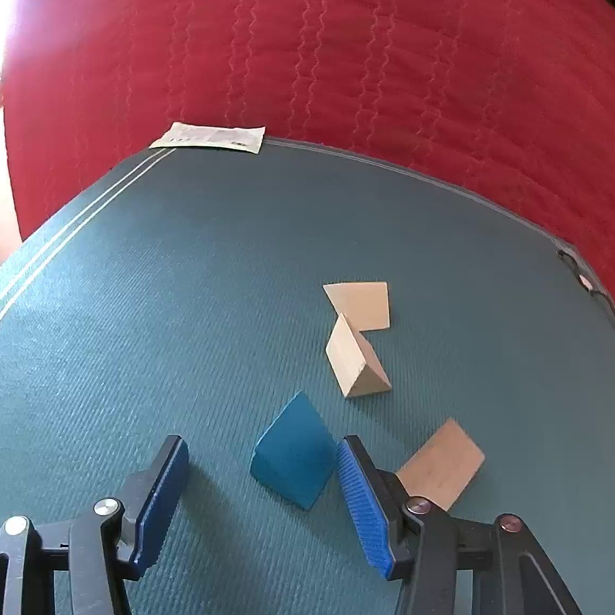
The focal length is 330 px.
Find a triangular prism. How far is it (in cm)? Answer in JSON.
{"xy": [359, 372], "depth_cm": 13.8}
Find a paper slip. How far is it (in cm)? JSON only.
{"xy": [181, 136], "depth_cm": 37.9}
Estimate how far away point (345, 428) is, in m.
0.143
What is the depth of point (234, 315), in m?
0.179
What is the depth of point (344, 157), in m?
0.399
